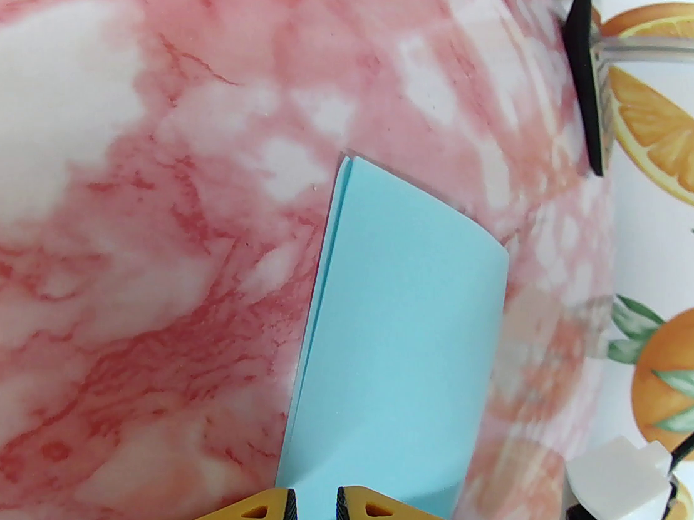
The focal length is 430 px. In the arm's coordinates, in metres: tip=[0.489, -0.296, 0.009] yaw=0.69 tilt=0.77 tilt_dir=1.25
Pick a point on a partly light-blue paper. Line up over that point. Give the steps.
Partly light-blue paper: pixel (407, 311)
Going straight down, the gripper lands at: (282, 484)
Offset right in the image ≈ 0.045 m
Offset up in the image ≈ 0.038 m
Image right, in the arm's axes = (cos(yaw), sin(yaw)) = (cos(0.69), sin(0.69)) = (0.771, 0.637)
Image up, in the arm's axes = (-sin(yaw), cos(yaw)) = (-0.637, 0.771)
Move = offset right * image right + offset up * image up = 0.045 * (0.771, 0.637) + 0.038 * (-0.637, 0.771) = (0.010, 0.058) m
Target = tip + move = (0.489, -0.296) + (0.010, 0.058) = (0.499, -0.238) m
Length of the move = sqrt(0.010^2 + 0.058^2) = 0.059 m
Lined up before moving (within 0.02 m)? 0.059 >= 0.02, so no
